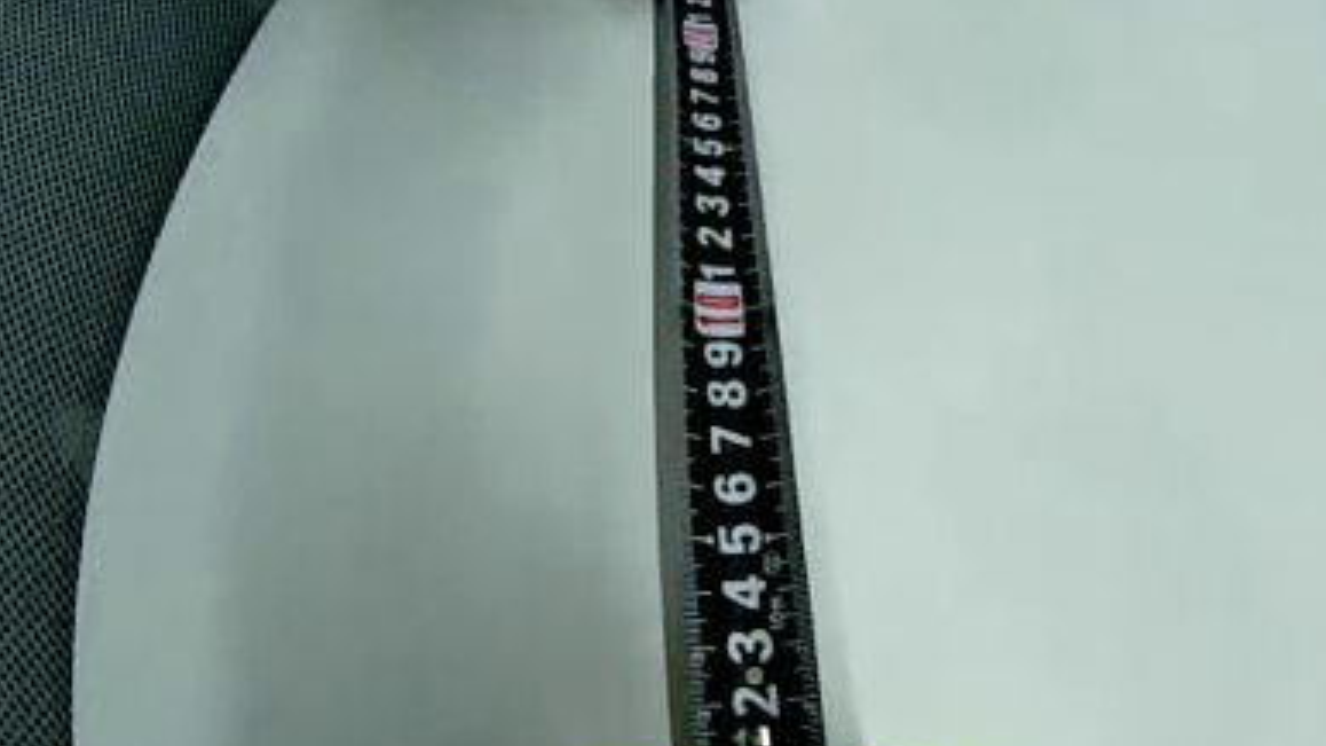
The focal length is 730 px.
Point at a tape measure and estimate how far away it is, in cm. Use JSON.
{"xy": [747, 658], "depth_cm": 12.3}
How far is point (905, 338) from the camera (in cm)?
16.0
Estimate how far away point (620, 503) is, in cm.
14.4
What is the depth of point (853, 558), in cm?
14.1
